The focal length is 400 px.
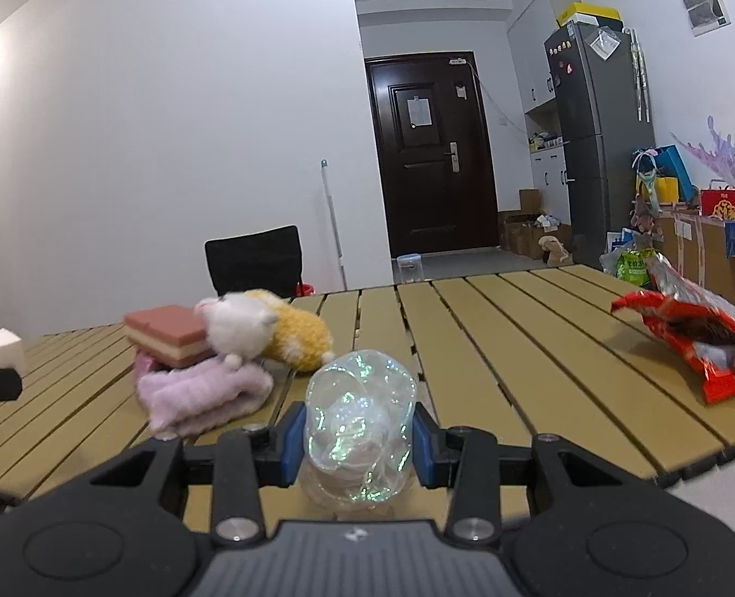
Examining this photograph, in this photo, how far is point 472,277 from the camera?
67.8 cm

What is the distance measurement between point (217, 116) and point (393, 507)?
6.569 feet

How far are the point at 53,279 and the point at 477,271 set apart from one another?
311.1 cm

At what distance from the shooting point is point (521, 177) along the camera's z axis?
396.8cm

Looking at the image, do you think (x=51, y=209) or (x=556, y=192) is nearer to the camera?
(x=51, y=209)

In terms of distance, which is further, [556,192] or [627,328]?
[556,192]

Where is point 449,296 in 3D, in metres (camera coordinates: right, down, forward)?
(0.121, -0.003, 0.585)

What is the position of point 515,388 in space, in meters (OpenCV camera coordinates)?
(0.115, 0.069, 0.292)

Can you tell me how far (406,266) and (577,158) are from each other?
1673 millimetres

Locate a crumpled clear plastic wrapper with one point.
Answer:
[359,421]

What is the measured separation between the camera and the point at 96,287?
1.951 metres

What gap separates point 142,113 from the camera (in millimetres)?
1724

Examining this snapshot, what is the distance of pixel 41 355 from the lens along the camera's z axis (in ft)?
1.873

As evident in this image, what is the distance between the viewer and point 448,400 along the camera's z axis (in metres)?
0.294

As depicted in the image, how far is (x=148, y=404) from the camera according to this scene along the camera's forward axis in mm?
265

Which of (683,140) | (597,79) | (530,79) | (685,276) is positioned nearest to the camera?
(685,276)

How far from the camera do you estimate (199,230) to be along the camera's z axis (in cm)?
187.5

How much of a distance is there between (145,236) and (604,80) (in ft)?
9.817
